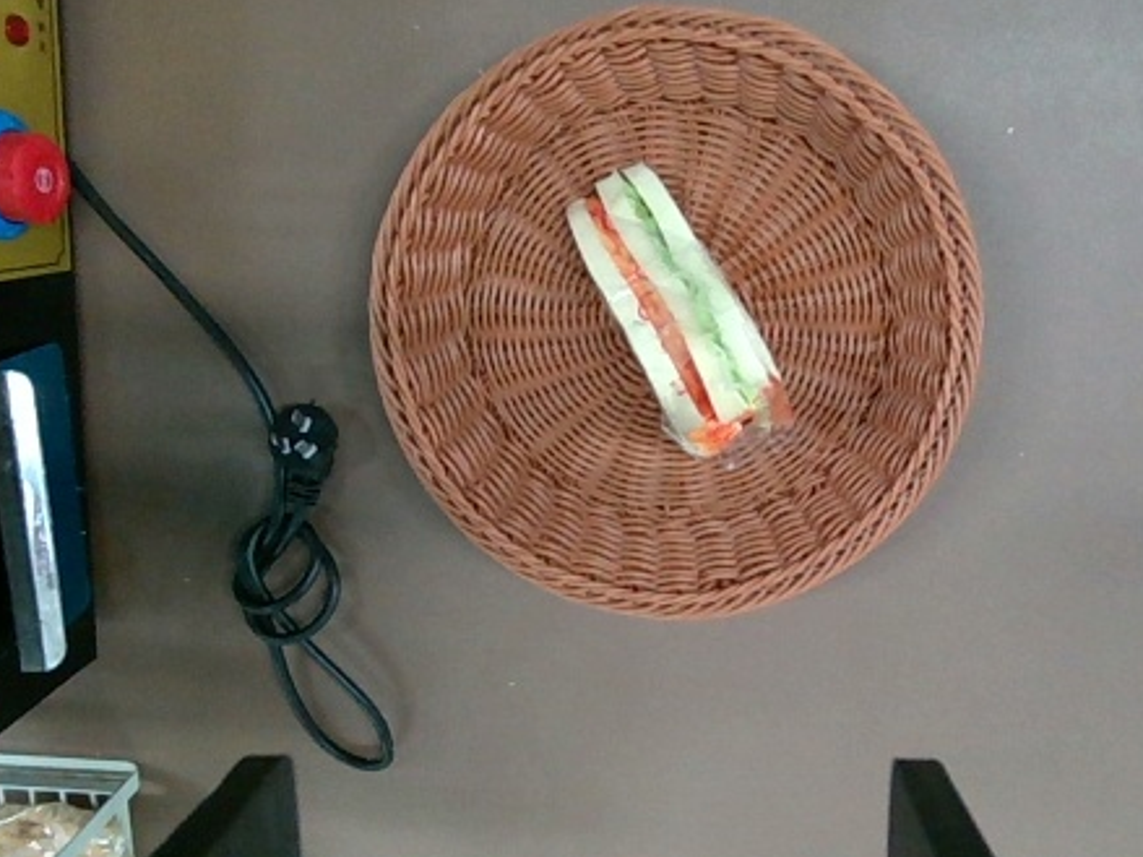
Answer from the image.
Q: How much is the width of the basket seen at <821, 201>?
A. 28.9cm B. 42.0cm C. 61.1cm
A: A.
